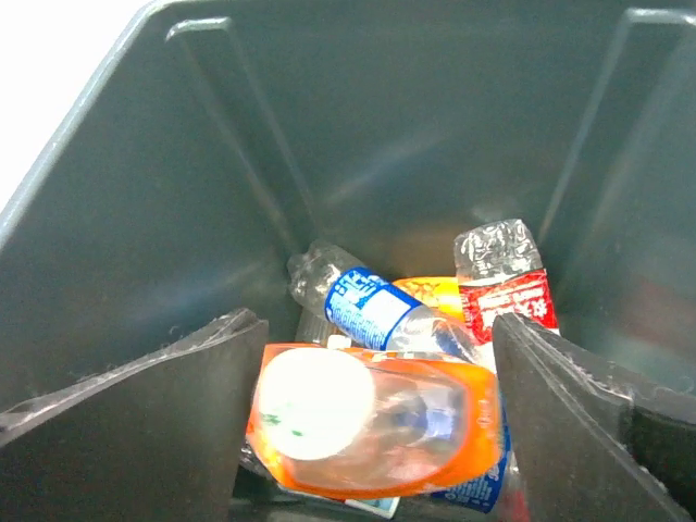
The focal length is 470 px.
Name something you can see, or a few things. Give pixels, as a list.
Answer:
- orange bottle [407,435]

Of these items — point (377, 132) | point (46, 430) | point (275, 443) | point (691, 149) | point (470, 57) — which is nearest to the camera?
point (46, 430)

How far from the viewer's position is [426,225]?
39.8cm

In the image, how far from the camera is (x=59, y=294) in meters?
0.220

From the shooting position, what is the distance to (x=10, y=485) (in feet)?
0.185

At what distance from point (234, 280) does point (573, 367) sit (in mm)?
294

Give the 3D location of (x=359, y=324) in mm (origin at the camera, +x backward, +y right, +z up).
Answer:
(-366, 10, -49)

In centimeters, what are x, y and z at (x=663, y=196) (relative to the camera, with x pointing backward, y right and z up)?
(-25.1, 17.9, 3.7)

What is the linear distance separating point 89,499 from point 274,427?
8.3cm

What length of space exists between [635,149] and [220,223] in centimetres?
27.8

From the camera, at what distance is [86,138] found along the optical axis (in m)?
0.233

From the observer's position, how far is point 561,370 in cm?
9.1

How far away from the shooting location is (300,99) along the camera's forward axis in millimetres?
315

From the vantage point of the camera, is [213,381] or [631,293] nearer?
[213,381]

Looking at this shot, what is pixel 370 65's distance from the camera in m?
0.285

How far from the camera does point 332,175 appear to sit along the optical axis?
0.369 metres

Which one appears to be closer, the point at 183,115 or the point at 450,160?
the point at 183,115

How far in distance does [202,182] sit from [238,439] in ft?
0.731
